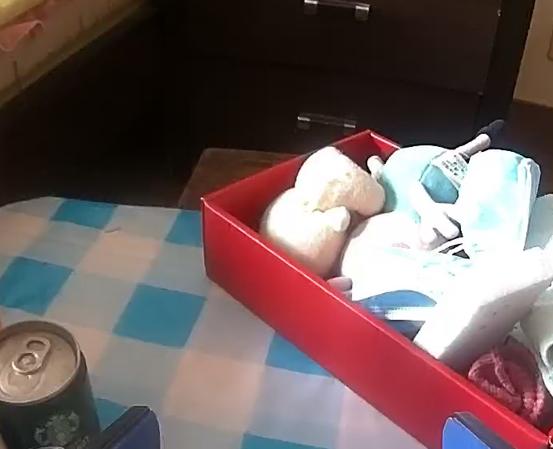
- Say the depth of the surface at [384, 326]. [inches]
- Looks like 12.8 inches.
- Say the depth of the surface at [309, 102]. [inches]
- Looks like 35.6 inches.
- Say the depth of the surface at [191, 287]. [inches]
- Looks like 17.7 inches.
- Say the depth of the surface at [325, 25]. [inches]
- Looks like 32.4 inches.
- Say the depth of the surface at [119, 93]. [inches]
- Looks like 31.8 inches.
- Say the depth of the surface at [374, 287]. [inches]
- Looks like 13.3 inches.
